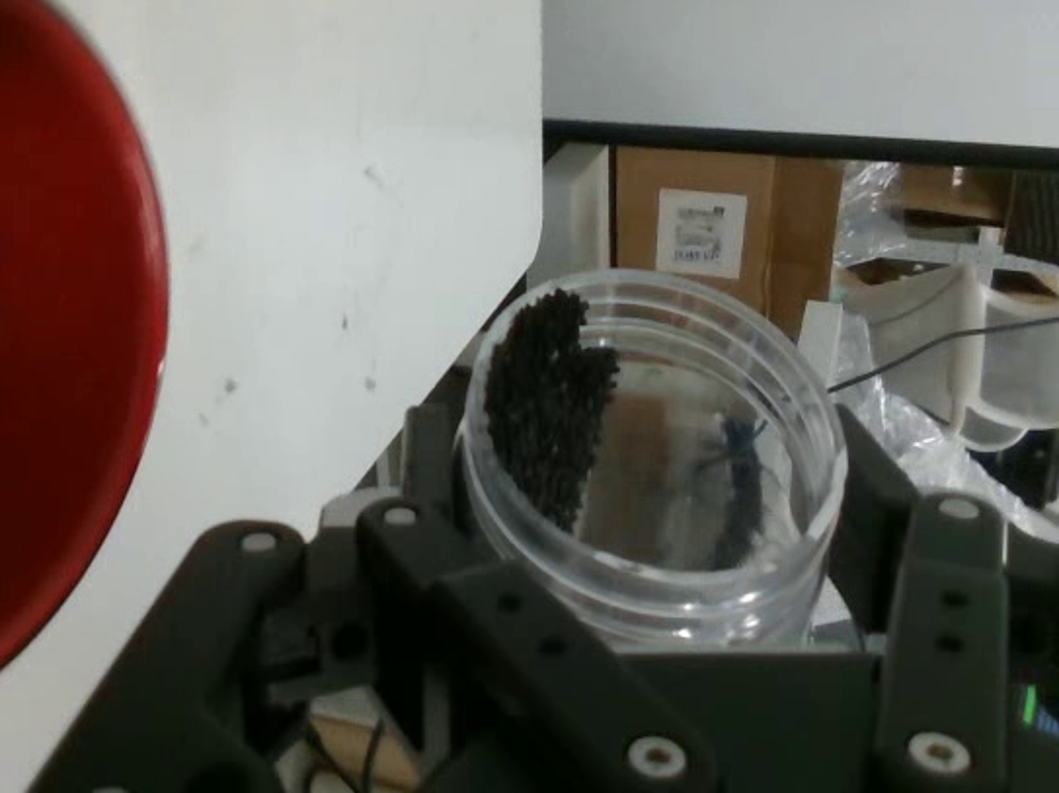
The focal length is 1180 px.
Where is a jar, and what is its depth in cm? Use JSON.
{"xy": [650, 445], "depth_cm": 21.6}
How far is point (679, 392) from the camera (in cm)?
21.6
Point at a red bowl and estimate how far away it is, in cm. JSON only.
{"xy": [82, 343], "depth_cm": 30.3}
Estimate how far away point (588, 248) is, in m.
1.299
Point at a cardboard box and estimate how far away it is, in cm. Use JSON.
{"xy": [718, 226], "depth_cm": 134.1}
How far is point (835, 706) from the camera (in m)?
0.111
